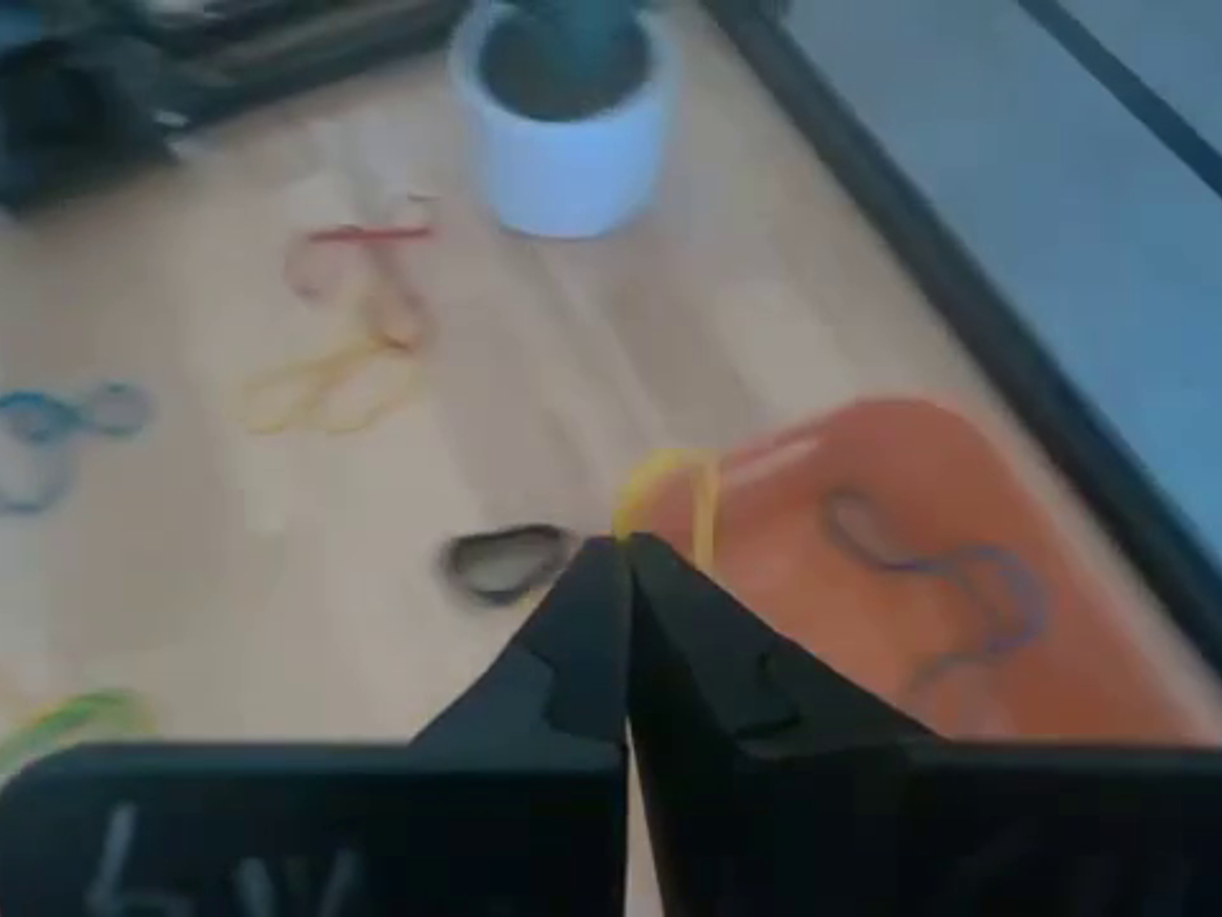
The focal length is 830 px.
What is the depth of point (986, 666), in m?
0.31
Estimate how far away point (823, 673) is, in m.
0.07
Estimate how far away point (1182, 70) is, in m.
1.33
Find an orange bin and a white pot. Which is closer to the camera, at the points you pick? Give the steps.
Orange bin: pixel (1075, 686), depth ≈ 27.7 cm
White pot: pixel (566, 174), depth ≈ 37.6 cm
Compare the depths: 27.7 < 37.6
Closer: orange bin
